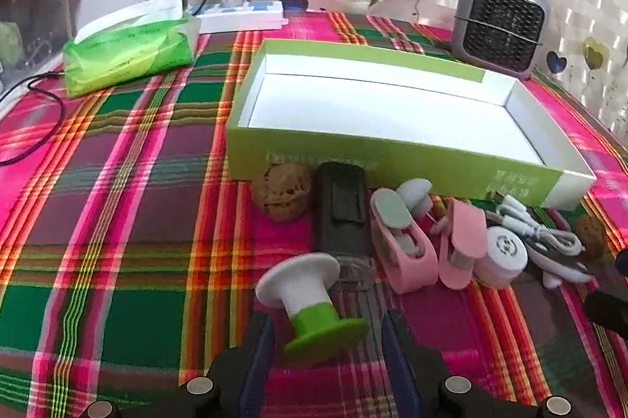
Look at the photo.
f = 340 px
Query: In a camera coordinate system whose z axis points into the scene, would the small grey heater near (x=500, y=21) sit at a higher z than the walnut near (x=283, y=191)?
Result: yes
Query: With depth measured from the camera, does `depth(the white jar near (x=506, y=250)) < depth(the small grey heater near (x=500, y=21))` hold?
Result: yes
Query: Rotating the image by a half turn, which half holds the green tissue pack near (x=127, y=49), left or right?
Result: right
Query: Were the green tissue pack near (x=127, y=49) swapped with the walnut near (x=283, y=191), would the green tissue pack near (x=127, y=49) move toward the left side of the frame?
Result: no
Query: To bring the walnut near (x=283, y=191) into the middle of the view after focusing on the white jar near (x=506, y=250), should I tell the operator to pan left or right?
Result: left
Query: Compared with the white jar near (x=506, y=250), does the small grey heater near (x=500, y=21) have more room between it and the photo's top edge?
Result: no
